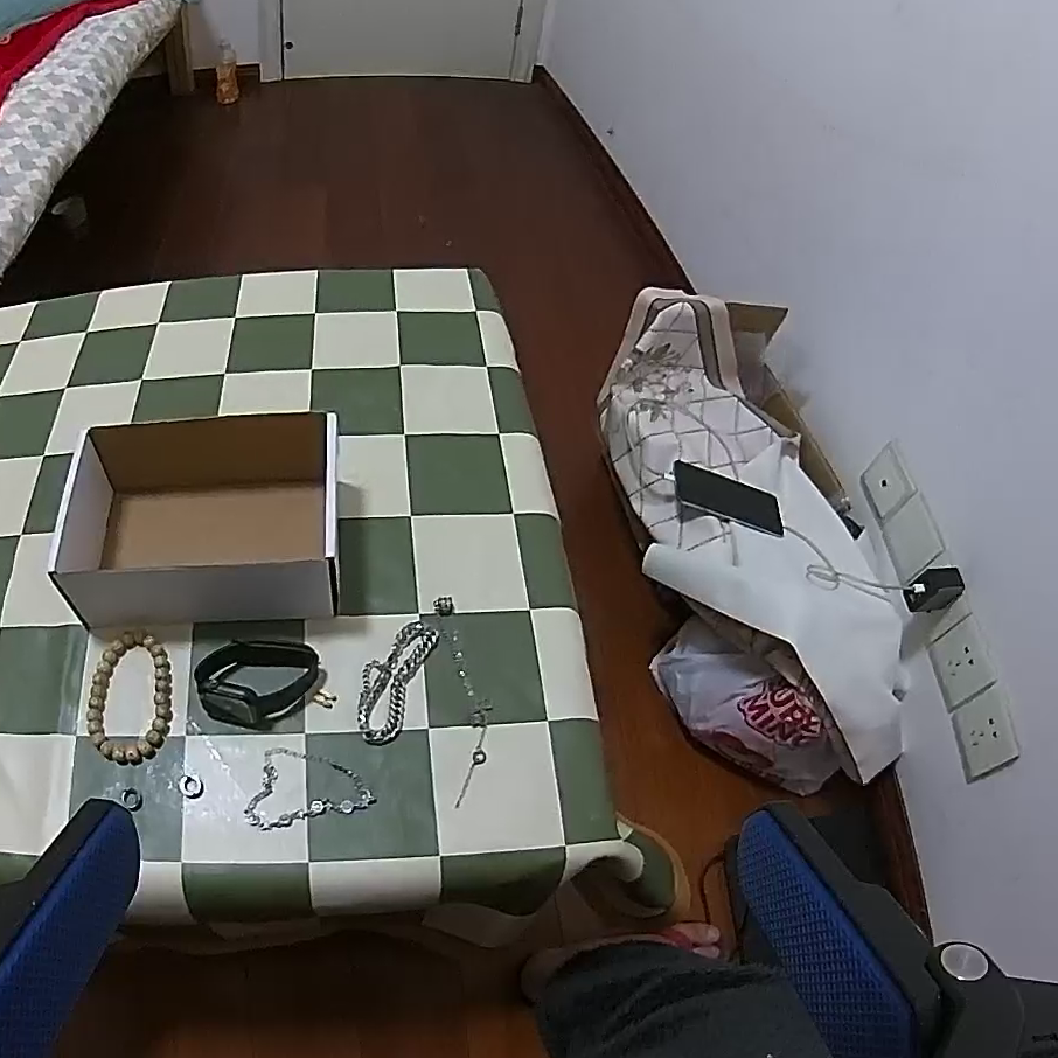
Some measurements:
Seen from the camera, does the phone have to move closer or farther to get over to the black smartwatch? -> Closer.
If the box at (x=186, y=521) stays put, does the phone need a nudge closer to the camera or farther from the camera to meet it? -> Closer.
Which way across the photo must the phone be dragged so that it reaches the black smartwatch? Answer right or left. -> Left.
